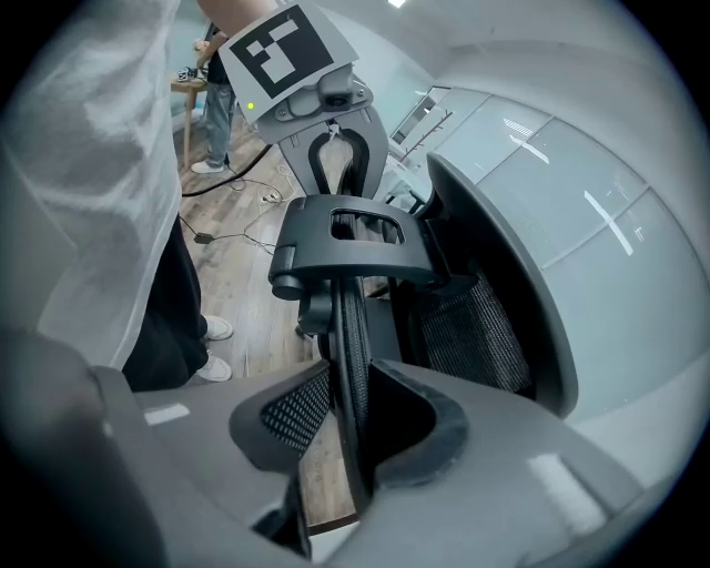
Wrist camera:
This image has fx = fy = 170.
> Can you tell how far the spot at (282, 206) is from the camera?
146.6 centimetres
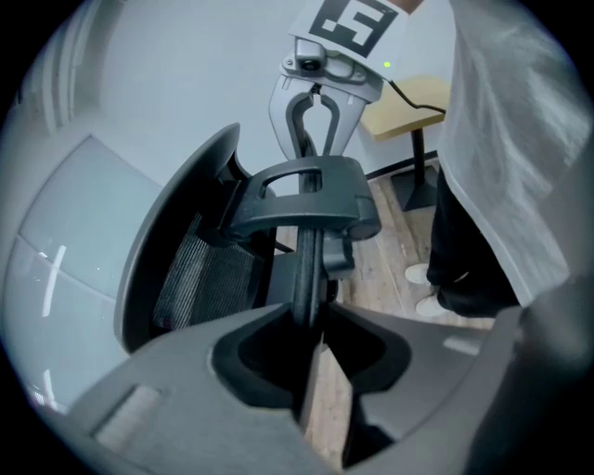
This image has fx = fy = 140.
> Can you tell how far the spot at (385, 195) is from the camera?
115.3 centimetres
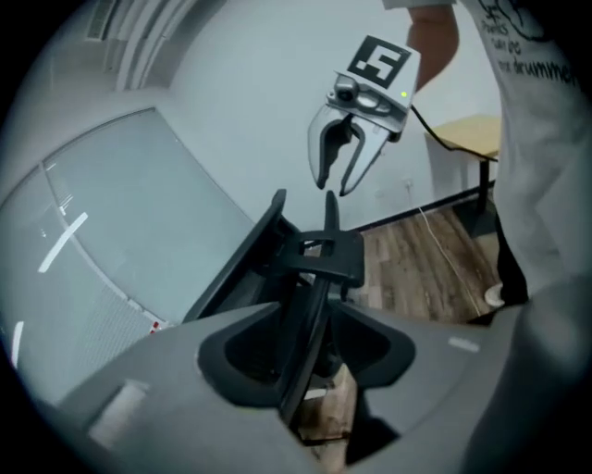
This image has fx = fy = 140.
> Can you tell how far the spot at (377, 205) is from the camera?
125.3 centimetres
